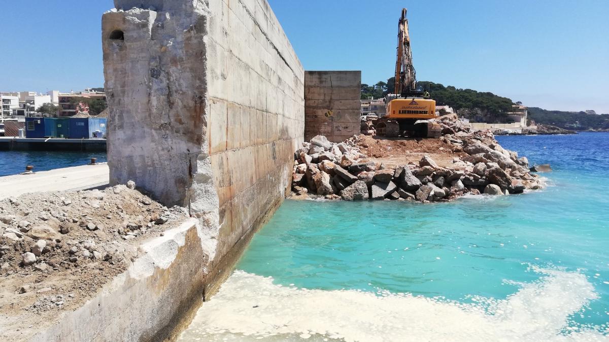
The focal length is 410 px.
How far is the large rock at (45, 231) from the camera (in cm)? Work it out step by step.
Opposite edges: (26, 233), (60, 235)
True size: about 23.7 cm
Apparent size = sqrt((60 - 26)^2 + (235 - 233)^2) = 34 px
Distance from the camera = focal length * true size / apparent size = 410 * 23.7 / 34 = 285.8 cm
